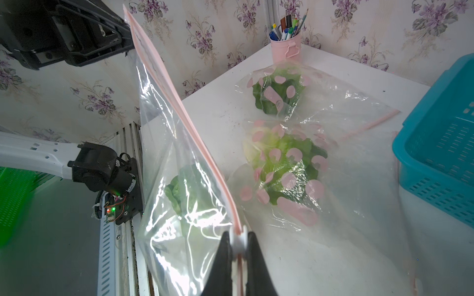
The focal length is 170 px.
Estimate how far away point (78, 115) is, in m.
0.598
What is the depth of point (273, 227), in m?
0.317
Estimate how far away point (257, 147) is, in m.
0.313
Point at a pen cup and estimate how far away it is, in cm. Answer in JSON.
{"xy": [285, 49], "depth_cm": 49.3}
